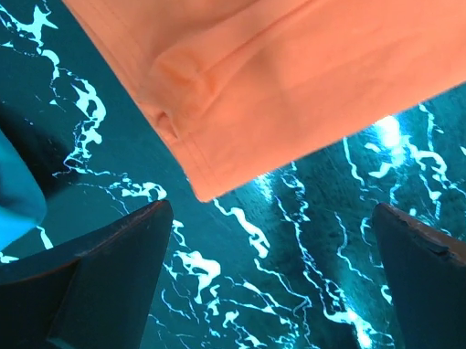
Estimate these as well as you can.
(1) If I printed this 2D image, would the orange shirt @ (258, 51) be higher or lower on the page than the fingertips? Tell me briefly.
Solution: In the 2D image, the orange shirt @ (258, 51) appears higher than the fingertips.
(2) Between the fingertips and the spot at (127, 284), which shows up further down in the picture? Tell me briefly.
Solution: In the picture, the spot at (127, 284) appears further down.
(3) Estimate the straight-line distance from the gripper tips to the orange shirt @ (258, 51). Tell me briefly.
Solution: The Euclidean distance from the gripper fingertips to the orange shirt @ (258, 51) is 11.1 cm.
